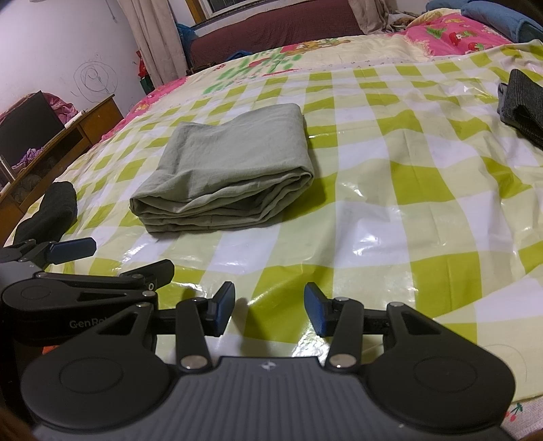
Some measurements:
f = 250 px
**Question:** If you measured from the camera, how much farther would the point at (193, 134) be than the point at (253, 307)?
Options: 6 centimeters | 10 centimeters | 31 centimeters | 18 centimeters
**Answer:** 18 centimeters

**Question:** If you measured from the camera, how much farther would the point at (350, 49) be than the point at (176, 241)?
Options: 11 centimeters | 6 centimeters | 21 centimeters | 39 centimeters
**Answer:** 39 centimeters

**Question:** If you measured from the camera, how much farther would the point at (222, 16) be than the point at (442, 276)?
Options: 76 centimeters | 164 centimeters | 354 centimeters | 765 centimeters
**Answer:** 164 centimeters

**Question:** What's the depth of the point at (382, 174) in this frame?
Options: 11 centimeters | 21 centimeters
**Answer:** 21 centimeters

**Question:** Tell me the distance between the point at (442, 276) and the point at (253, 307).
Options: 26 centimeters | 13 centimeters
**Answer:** 13 centimeters

